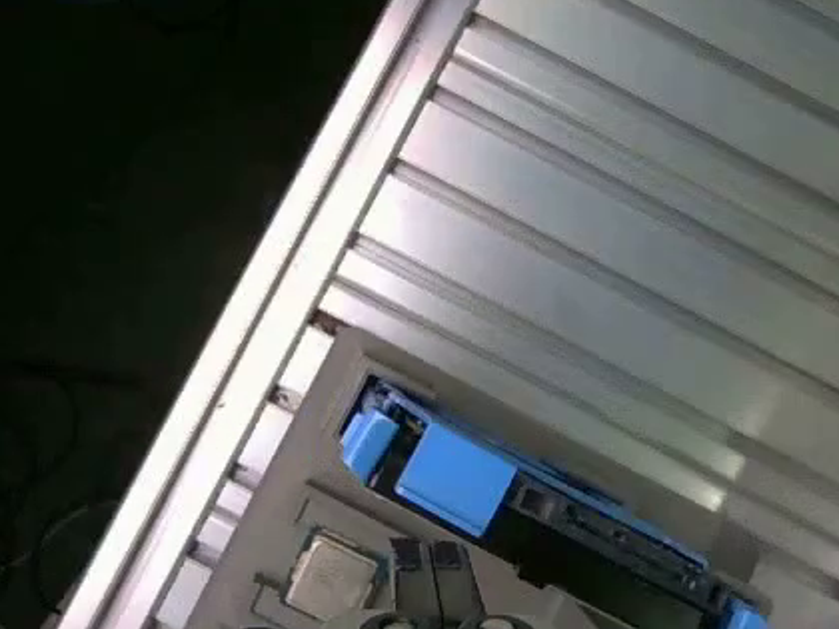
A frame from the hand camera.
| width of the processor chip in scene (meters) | 0.034 |
